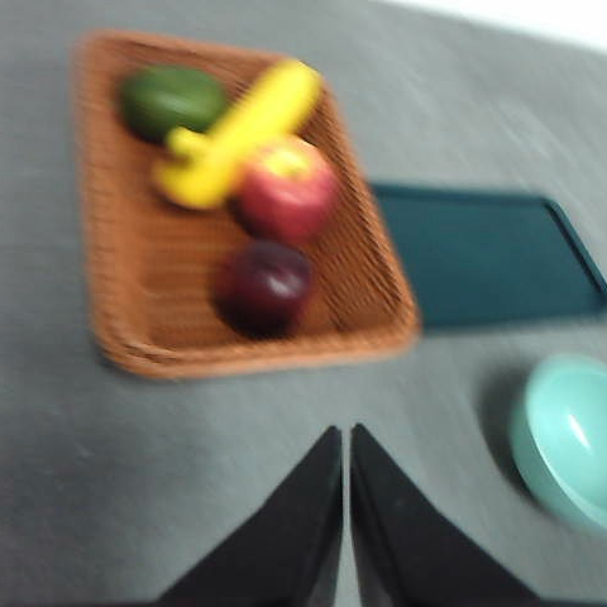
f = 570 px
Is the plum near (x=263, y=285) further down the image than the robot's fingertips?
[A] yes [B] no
[B]
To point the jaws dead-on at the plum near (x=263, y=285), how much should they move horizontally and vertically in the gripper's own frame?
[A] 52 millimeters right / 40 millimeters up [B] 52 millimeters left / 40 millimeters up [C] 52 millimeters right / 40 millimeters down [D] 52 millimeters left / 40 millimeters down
[D]
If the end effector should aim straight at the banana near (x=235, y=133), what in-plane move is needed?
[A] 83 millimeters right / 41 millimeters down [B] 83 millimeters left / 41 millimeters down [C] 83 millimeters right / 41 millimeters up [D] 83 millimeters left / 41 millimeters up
[D]
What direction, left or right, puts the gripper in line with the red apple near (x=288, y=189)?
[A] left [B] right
[A]
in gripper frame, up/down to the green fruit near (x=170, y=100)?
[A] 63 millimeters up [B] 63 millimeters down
[A]
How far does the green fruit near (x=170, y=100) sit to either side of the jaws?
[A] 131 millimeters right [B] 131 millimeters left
[B]
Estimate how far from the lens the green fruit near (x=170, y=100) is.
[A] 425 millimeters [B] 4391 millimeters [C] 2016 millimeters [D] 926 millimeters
[A]
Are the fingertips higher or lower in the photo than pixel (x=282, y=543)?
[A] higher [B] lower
[A]
